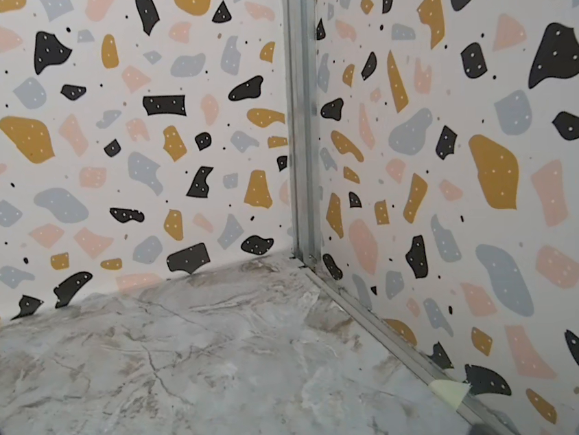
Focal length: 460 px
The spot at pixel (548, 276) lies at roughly 37.1 cm from the camera.
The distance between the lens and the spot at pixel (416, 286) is 50.6 cm.
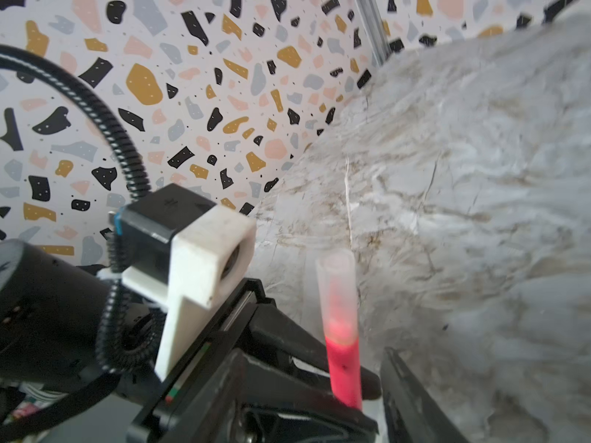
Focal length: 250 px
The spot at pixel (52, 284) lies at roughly 14.0 cm from the camera.
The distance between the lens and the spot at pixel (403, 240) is 31.6 cm.
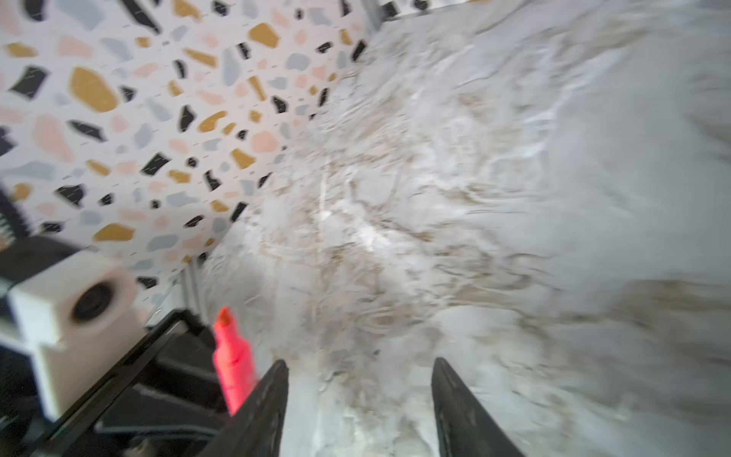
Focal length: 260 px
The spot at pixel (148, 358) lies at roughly 15.6 cm from the camera.
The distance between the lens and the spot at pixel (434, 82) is 41.0 cm.
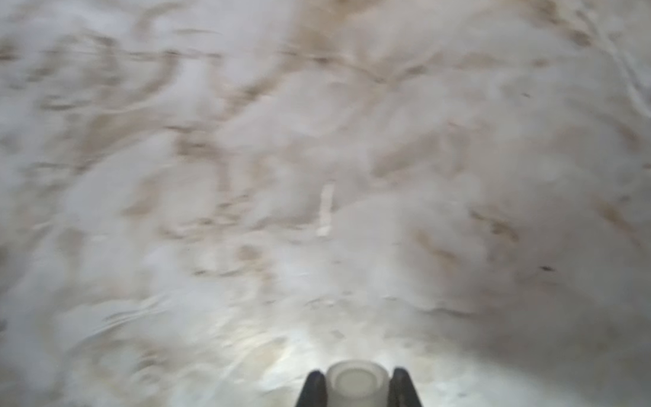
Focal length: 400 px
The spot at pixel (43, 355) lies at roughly 20.7 cm from the camera.
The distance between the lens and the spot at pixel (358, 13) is 13.6 cm.
